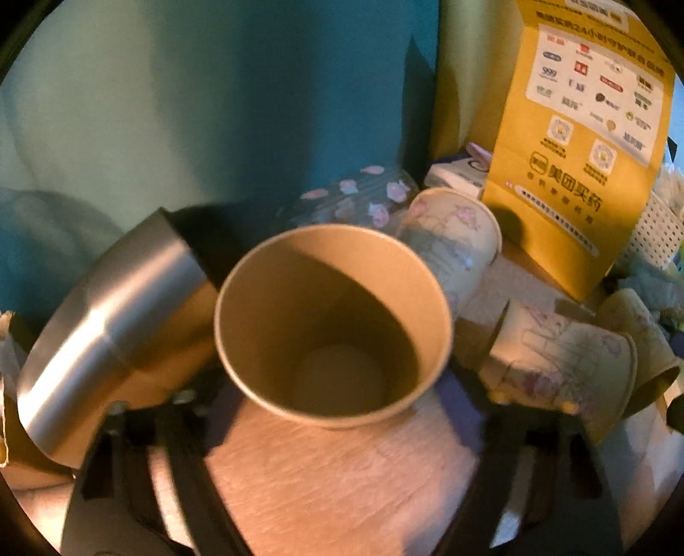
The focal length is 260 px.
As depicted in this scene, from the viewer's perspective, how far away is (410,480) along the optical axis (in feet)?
0.315

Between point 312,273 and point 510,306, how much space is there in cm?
9.5

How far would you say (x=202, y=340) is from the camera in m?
0.103

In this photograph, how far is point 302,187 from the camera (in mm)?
172

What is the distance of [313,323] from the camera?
0.129 metres

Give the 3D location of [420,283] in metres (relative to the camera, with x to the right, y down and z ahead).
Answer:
(0.025, 0.002, 0.082)

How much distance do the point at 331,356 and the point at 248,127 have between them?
141 millimetres

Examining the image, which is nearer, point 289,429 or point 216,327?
point 216,327

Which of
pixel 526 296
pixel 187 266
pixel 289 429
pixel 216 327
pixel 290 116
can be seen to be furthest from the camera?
pixel 526 296

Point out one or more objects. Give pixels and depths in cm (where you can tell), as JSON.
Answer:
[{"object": "tall yellow paper bag", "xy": [586, 141]}, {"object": "plain brown cup", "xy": [334, 325], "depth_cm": 13.4}, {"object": "wooden table", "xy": [334, 483], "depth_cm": 9.6}, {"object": "printed paper cup", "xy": [453, 231], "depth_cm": 12.3}, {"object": "teal wall", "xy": [214, 107], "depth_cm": 10.9}, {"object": "steel tumbler", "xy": [111, 325]}]

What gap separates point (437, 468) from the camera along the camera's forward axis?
0.099 metres

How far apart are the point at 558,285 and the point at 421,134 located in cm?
20.1

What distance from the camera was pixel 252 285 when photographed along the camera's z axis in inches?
3.58

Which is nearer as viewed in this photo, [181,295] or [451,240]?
[181,295]

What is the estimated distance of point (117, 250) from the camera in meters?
0.084

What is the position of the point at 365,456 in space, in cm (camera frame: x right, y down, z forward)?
(1.2, 8.8, 10.6)

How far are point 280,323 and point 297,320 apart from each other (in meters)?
0.011

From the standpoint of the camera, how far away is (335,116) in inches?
6.17
